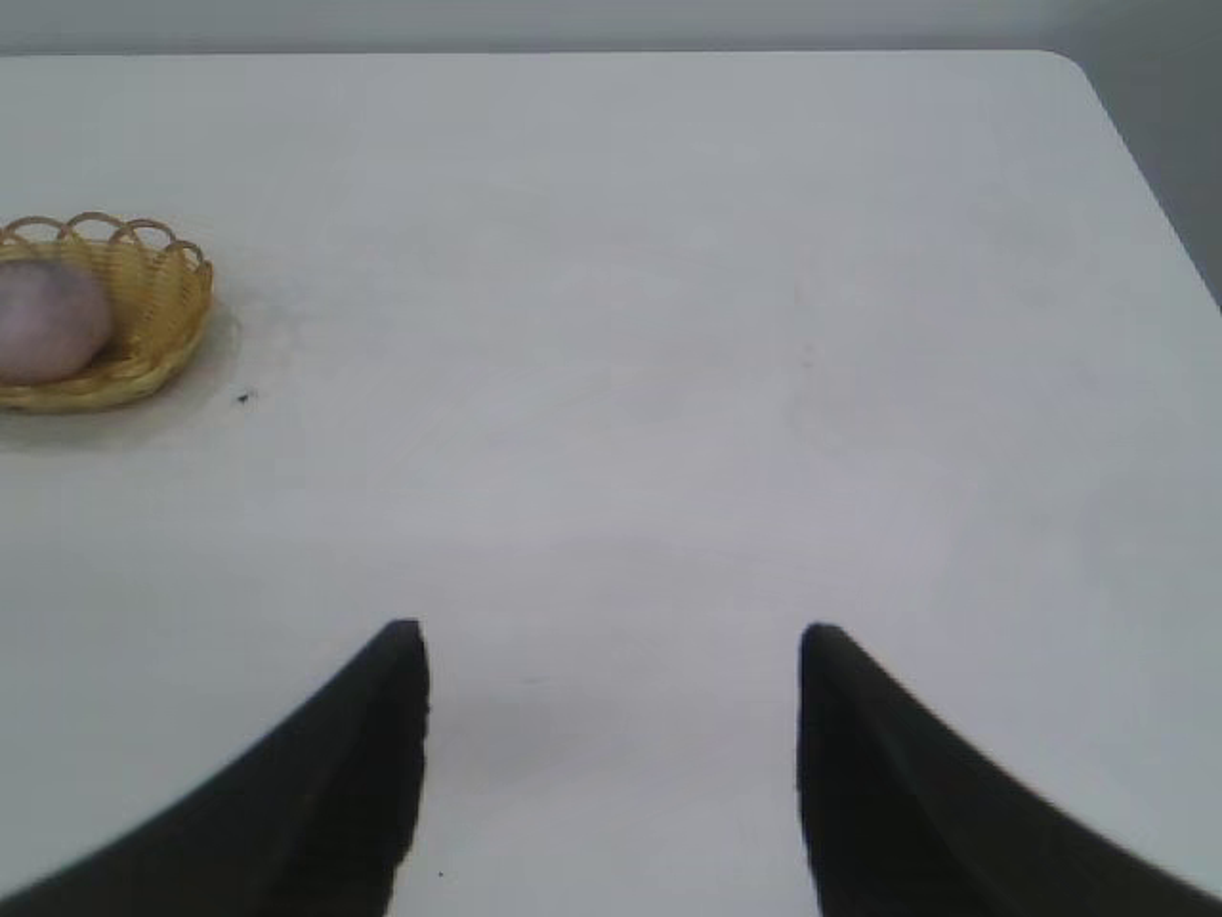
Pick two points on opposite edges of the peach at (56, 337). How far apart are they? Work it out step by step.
Physical span ≈ 5.1 cm
Endpoints: (56, 262), (56, 379)
Span in the image = 379 - 262 = 117 px
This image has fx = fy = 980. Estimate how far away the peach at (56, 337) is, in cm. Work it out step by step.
Depth = focal length * physical span / span in the image = 980 * 5.1 / 117 = 42.7 cm
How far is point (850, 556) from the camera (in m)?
0.38
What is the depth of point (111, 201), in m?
0.54
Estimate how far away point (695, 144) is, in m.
0.57
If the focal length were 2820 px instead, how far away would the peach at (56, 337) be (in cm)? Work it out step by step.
Depth = focal length * physical span / span in the image = 2820 * 5.1 / 117 = 122.9 cm
